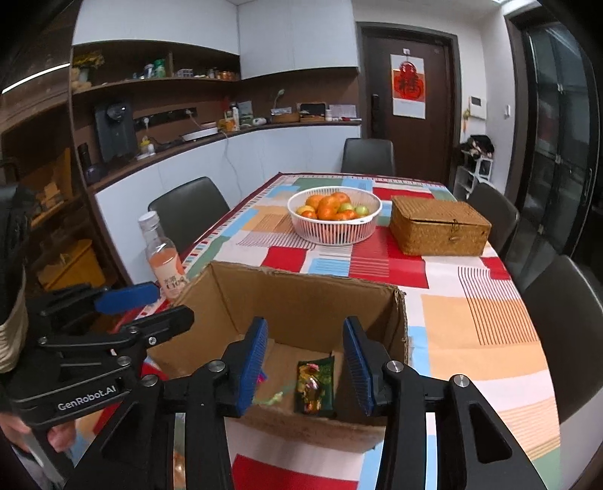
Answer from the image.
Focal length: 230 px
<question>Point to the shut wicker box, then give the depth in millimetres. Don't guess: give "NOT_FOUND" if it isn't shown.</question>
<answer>439,226, 469 millimeters</answer>
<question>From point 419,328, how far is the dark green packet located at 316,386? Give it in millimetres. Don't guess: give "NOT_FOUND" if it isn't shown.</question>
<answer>204</answer>
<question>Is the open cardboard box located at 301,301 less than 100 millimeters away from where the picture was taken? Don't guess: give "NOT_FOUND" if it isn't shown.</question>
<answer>Nope</answer>
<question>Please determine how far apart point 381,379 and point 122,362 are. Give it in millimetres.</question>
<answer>115</answer>
